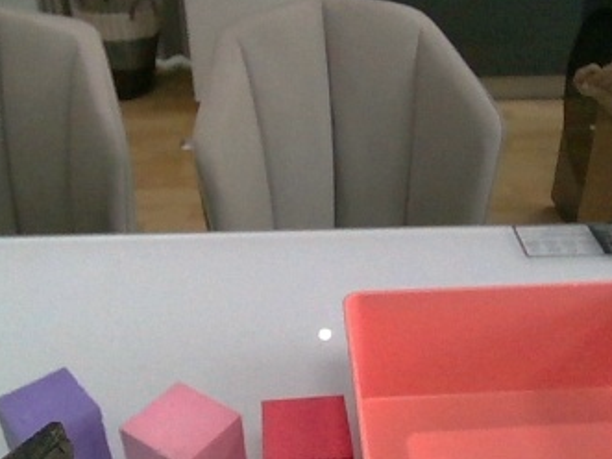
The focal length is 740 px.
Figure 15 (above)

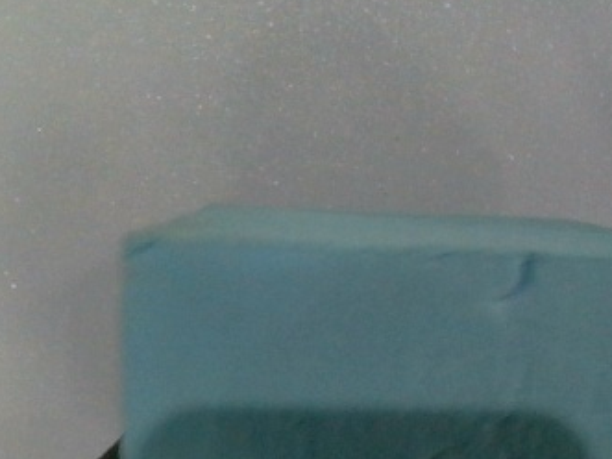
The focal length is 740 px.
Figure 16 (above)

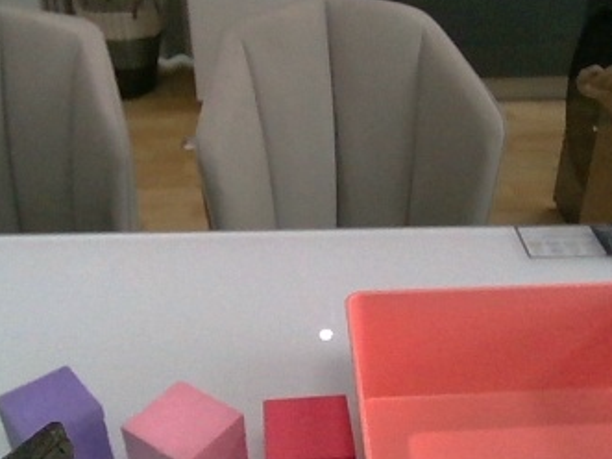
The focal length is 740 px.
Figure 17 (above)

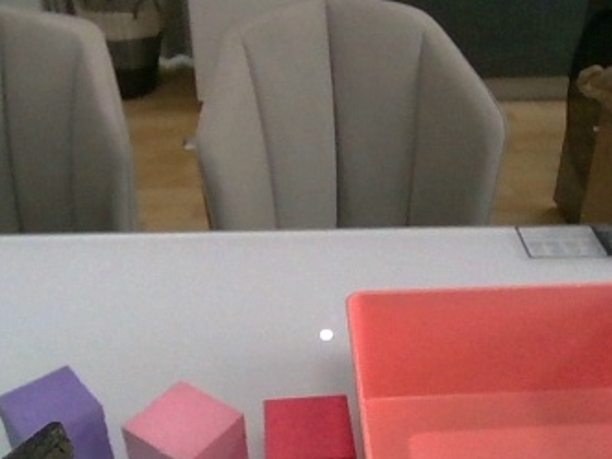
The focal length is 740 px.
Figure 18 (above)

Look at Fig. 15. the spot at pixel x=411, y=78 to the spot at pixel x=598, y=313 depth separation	0.42 meters
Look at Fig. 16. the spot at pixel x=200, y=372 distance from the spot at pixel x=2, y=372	0.10 meters
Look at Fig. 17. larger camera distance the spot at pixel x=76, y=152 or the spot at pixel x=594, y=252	The spot at pixel x=76, y=152
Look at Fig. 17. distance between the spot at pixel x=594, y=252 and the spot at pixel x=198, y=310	0.45 meters
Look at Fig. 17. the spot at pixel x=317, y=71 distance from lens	1.13 meters
